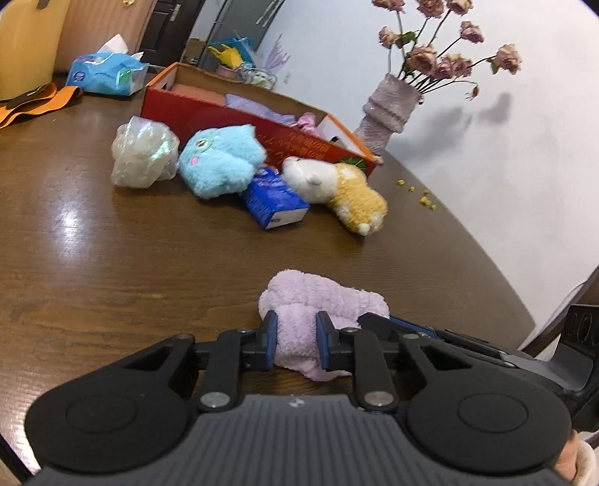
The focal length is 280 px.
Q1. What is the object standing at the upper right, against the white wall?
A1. It is a vase holding pinkish, dried-looking flowers.

Q2. Tell me the distance from the camera to the blue tissue pack seen at (275, 202). Give it in cm.
A2. 25.7 centimeters

Q3. Can you tell how far the lilac fluffy cloth seen at (322, 299) is from the camera (cm)?
A3. 16.8 centimeters

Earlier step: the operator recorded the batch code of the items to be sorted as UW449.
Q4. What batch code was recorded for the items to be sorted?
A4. The recorded batch code was UW449.

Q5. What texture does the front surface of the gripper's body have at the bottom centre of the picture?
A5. It has a series of parallel vertical ridges.

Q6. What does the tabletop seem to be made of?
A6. Brown, polished wood.

Q7. How far does the surface at (374, 198) lie from the point of view of this shot (cm)?
A7. 31.9 centimeters

